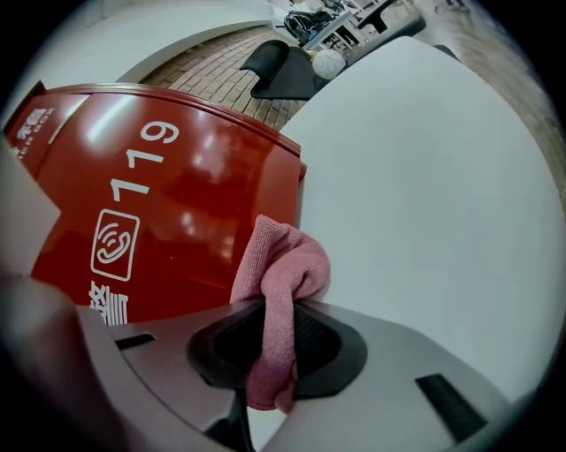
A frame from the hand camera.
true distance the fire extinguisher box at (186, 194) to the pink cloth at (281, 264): 3.6in
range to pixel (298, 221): 6.6in
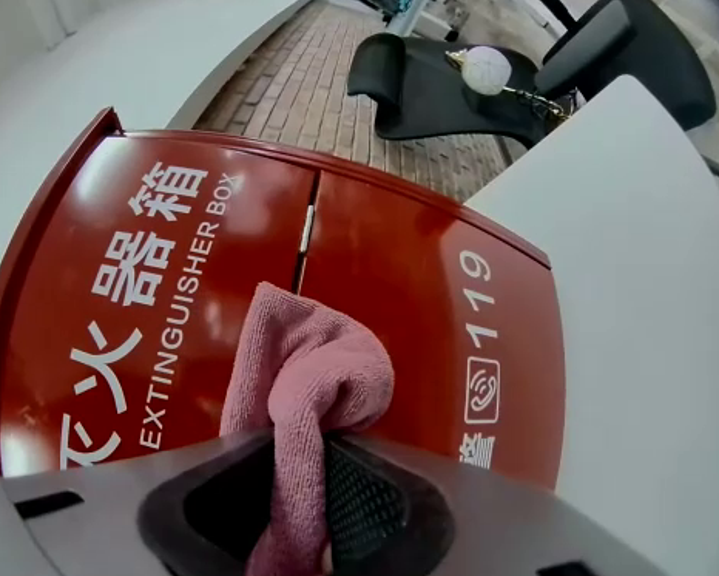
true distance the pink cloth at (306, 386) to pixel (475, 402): 5.0in
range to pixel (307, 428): 3.4in
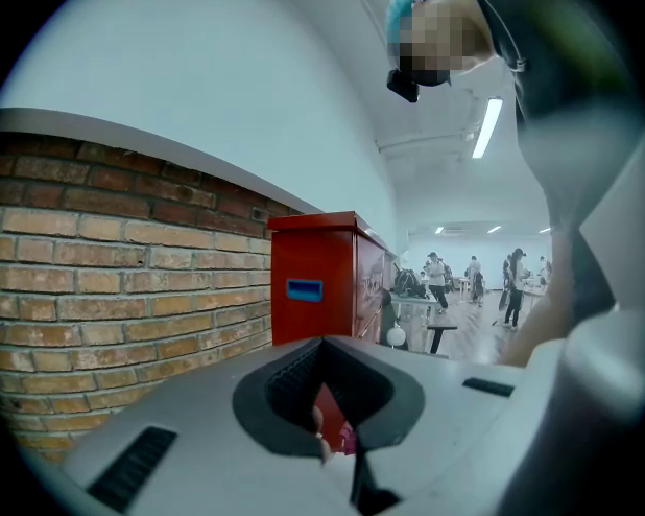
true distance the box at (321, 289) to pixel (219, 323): 14.8in
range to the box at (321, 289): 10.4in
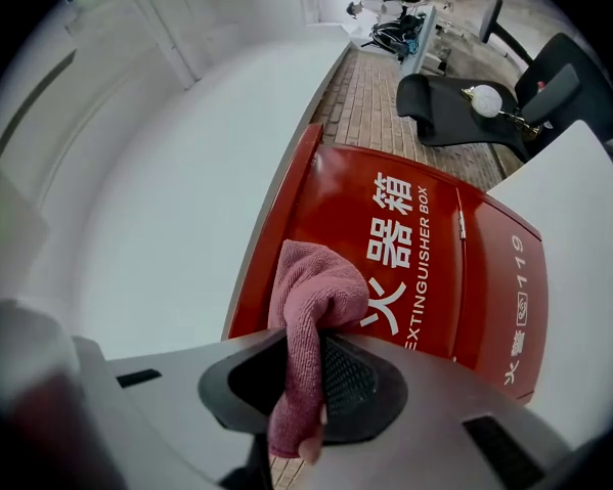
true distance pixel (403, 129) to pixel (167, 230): 47.7in
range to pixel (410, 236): 5.2in
